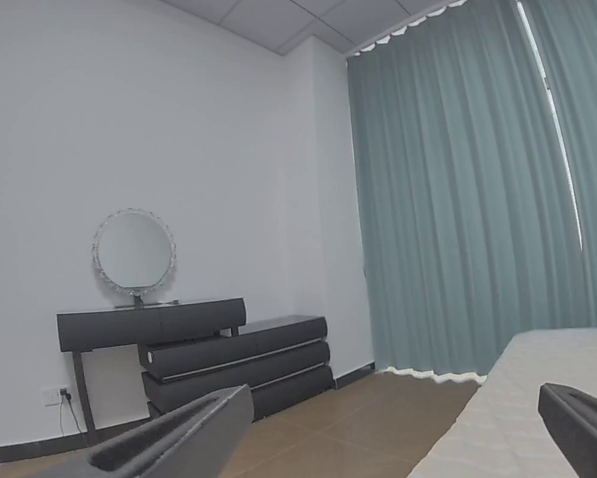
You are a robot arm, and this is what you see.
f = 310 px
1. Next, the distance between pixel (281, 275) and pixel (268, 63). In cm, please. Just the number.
189.6
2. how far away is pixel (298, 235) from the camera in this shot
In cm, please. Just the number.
250.3
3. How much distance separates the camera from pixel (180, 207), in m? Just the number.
2.086
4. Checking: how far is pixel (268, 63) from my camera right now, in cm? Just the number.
270.9
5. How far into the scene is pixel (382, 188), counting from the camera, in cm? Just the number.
244.5
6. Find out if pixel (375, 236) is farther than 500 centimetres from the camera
No.
